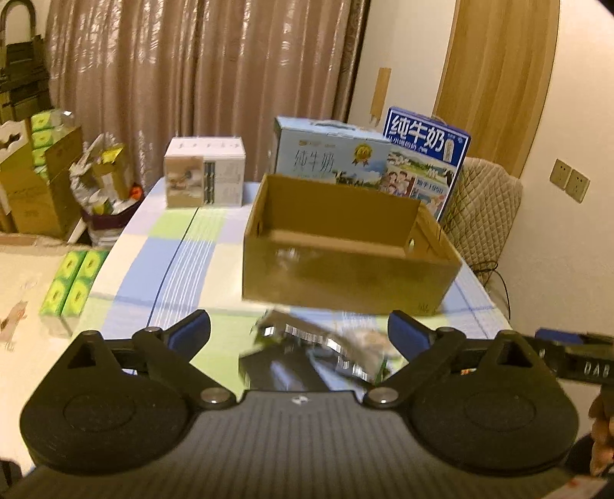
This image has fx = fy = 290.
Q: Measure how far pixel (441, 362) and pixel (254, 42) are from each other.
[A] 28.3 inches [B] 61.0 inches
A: B
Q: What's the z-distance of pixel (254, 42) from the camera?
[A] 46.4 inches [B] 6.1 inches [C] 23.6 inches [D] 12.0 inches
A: A
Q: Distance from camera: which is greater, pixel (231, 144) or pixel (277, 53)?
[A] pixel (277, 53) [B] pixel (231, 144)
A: A
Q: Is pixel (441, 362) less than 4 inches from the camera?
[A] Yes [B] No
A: A
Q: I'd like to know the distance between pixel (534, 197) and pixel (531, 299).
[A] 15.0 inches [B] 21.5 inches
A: A
